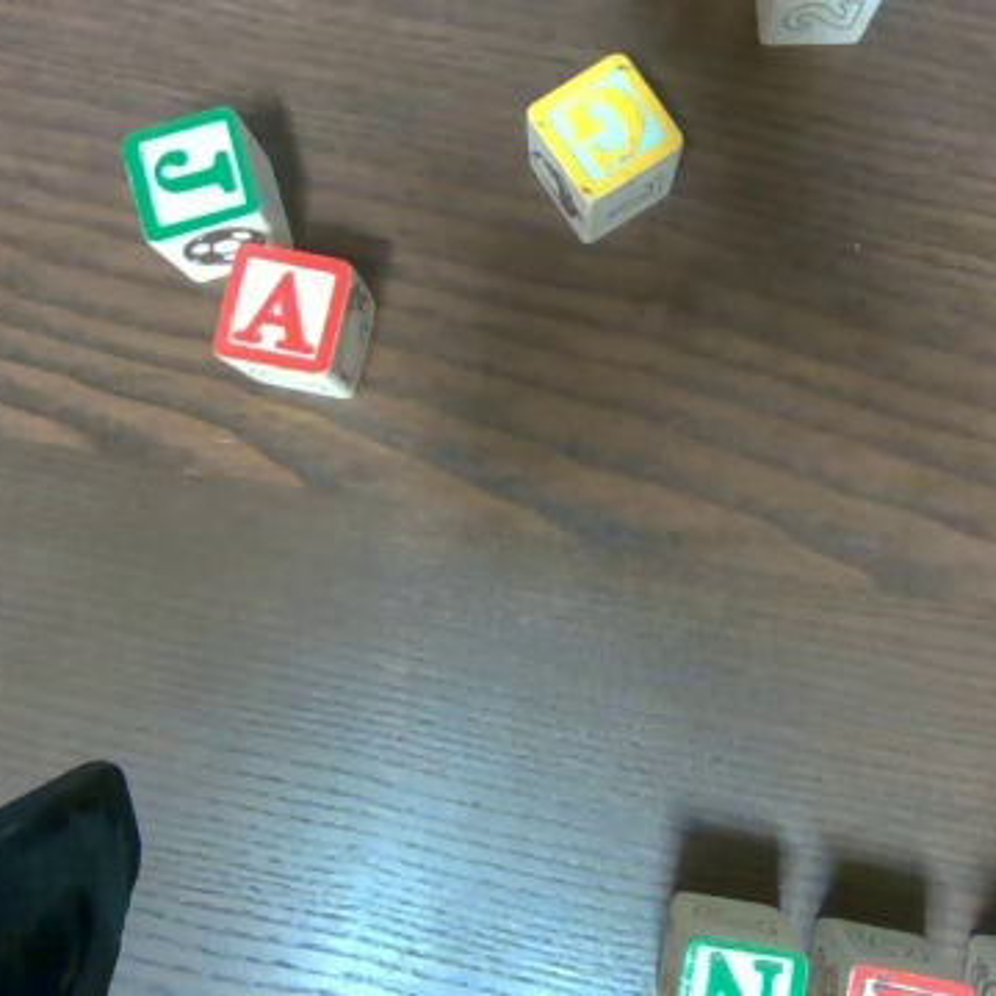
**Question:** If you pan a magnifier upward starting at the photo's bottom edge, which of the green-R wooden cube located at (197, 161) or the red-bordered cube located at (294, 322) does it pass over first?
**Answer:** the red-bordered cube

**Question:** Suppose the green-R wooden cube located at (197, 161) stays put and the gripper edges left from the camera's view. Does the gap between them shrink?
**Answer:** yes

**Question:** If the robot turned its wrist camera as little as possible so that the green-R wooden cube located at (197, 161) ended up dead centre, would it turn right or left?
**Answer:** left

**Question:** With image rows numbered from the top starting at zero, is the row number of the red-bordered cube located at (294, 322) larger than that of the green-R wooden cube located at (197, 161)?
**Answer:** yes

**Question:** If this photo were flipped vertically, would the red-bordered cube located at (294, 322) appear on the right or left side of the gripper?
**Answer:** left

